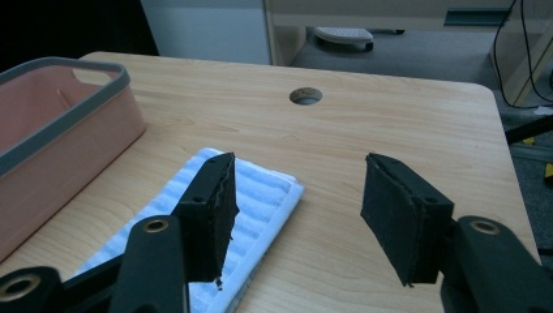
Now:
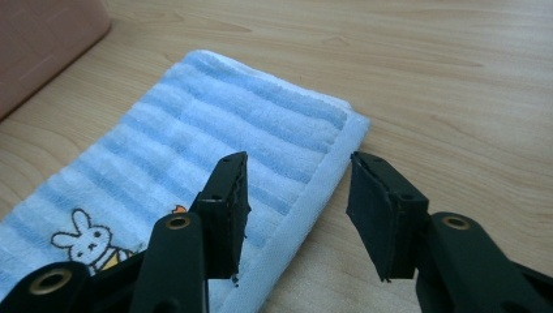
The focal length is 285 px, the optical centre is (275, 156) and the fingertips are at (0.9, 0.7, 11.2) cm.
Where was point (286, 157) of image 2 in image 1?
[257, 209]
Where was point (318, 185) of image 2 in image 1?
[275, 223]
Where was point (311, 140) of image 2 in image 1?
[271, 199]
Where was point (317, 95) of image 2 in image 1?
[276, 174]
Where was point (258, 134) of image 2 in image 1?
[243, 197]
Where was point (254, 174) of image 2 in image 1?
[240, 218]
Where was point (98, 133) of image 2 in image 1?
[144, 200]
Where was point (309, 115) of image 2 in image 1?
[270, 185]
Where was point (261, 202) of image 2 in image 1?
[244, 233]
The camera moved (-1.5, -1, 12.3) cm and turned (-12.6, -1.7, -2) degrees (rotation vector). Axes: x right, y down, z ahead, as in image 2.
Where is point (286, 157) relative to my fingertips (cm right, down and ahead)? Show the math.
Match in image 1: (257, 209)
Lens distortion: small
Without the rotation = (257, 209) rotated by (12.6, 1.7, 2) degrees = (265, 145)
Parallax in x = 265 - 286 = -21 px
Pixels from centre = 265 - 275 = -10 px
Depth = (focal length * move right - pixels from centre * move ahead) / parallax = (285 * (-1.5) - (-10) * 12.3) / (-21) = (-427.5 - (-123)) / (-21) = -304.5 / (-21) = 14.5 cm
Right of the camera = (x - centre x) * depth / focal length = (286 - 275) * 14.5 / 285 = 0.6 cm
Down from the camera = (y - centre y) * depth / focal length = (157 - 156) * 14.5 / 285 = 0.1 cm
From the fingertips = (right, down, depth) - fingertips = (0.6, 0.1, 14.5) - (0.9, 0.7, 11.2) = (-0.3, -0.6, 3.3) cm
Between the fingers? no
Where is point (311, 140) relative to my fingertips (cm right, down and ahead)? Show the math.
Match in image 1: (271, 199)
Lens distortion: small
Without the rotation = (271, 199) rotated by (12.6, 1.7, 2) degrees = (279, 136)
Parallax in x = 279 - 311 = -32 px
Pixels from centre = 279 - 275 = 4 px
Depth = (focal length * move right - pixels from centre * move ahead) / parallax = (285 * (-1.5) - 4 * 12.3) / (-32) = (-427.5 - 49.2) / (-32) = -476.7 / (-32) = 14.9 cm
Right of the camera = (x - centre x) * depth / focal length = (311 - 275) * 14.9 / 285 = 1.9 cm
Down from the camera = (y - centre y) * depth / focal length = (140 - 156) * 14.9 / 285 = -0.8 cm
From the fingertips = (right, down, depth) - fingertips = (1.9, -0.8, 14.9) - (0.9, 0.7, 11.2) = (1.0, -1.5, 3.7) cm
Between the fingers? no
